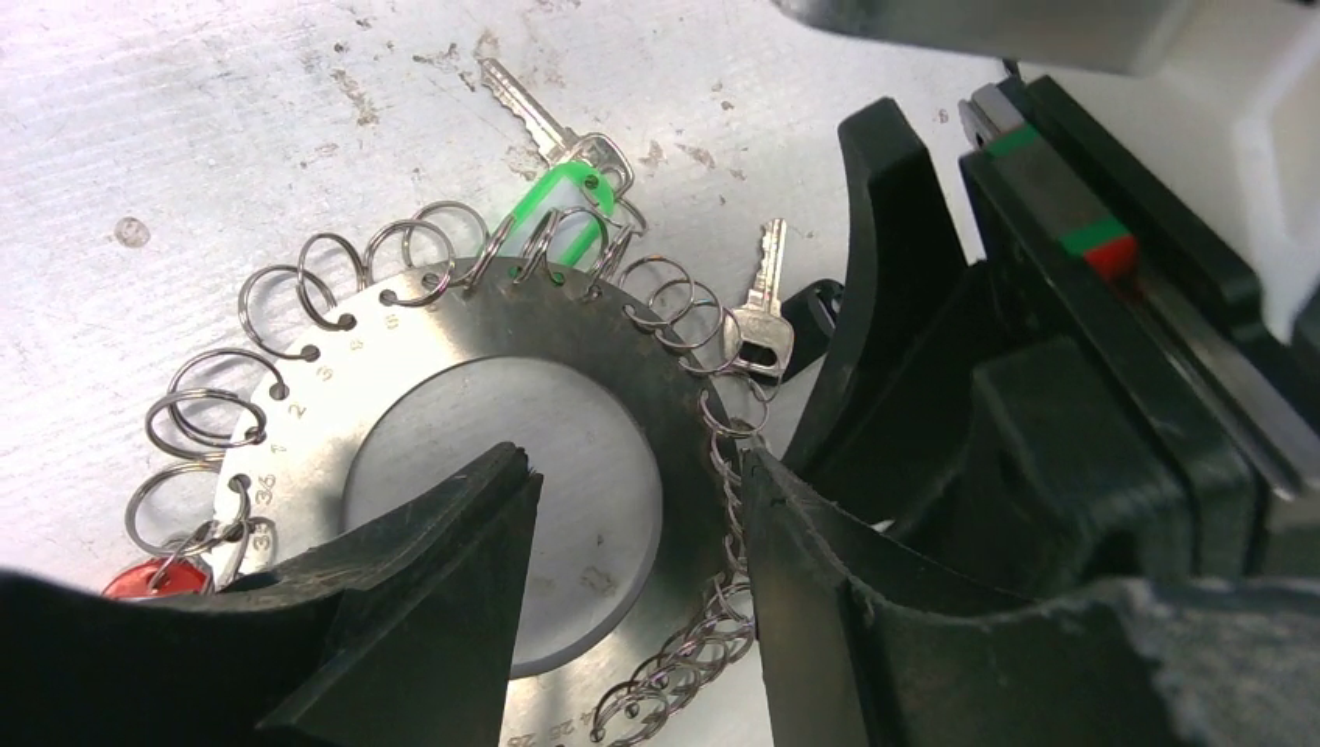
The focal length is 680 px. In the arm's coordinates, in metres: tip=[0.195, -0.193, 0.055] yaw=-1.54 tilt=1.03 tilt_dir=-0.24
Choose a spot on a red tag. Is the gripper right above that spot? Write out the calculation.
Red tag: at (186, 571)
Where the gripper would land: (572, 453)
Offset right in the picture ≈ -0.093 m
Offset up in the picture ≈ -0.027 m
Picture right, in the arm's axes = (cos(yaw), sin(yaw)) = (cos(-1.54), sin(-1.54)) = (0.031, -1.000)
Picture up, in the arm's axes = (-sin(yaw), cos(yaw)) = (1.000, 0.031)
Move = offset right × picture right + offset up × picture up = -0.093 × (0.031, -1.000) + (-0.027) × (1.000, 0.031) = (-0.030, 0.092) m
Goal = tip + move = (0.195, -0.193) + (-0.030, 0.092) = (0.165, -0.101) m
Length of the move = √((-0.030)² + 0.092²) = 0.097 m
Lined up (within 0.02 m)? 0.097 ≥ 0.02, so no
